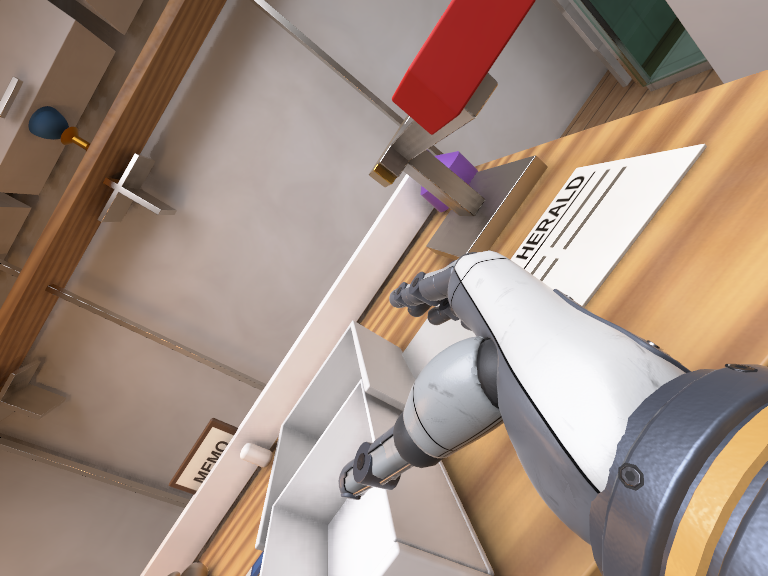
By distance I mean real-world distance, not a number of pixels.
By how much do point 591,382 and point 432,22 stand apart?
7.173 ft

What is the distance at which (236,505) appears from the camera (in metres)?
0.777

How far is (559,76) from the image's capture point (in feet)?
6.079

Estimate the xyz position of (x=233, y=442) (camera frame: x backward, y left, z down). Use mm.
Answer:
(-736, 367, 376)

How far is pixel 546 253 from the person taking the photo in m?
0.301

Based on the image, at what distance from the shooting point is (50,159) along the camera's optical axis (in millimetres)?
1377

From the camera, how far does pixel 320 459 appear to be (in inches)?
12.66

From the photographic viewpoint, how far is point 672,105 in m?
0.273

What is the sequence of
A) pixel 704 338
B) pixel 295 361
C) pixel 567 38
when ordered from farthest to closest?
1. pixel 567 38
2. pixel 295 361
3. pixel 704 338

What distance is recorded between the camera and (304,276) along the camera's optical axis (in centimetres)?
185.0

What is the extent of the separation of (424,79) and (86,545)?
2.525 m

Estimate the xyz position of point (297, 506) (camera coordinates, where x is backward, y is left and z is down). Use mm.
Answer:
(-330, 94, 239)

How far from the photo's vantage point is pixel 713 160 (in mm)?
214

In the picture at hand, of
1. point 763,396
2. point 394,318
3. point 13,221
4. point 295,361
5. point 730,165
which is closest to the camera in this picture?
point 763,396

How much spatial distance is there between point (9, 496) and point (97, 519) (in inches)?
16.23

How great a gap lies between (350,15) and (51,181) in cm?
174.1

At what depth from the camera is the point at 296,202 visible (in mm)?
1745

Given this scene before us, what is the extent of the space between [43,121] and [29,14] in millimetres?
359

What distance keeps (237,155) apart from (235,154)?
0.035ft

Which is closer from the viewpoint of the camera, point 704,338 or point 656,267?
point 704,338

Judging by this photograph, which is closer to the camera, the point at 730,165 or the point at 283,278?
the point at 730,165

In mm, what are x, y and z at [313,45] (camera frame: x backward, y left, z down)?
(-1411, 329, -1133)
